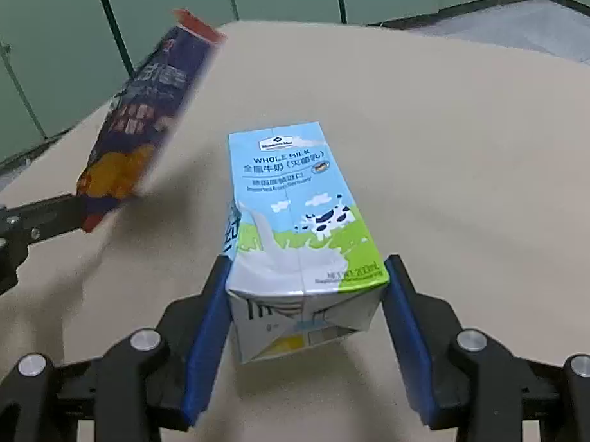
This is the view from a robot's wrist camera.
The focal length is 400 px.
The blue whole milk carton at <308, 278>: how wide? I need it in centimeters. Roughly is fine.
5 cm.
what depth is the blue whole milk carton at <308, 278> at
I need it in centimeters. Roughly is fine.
11 cm.
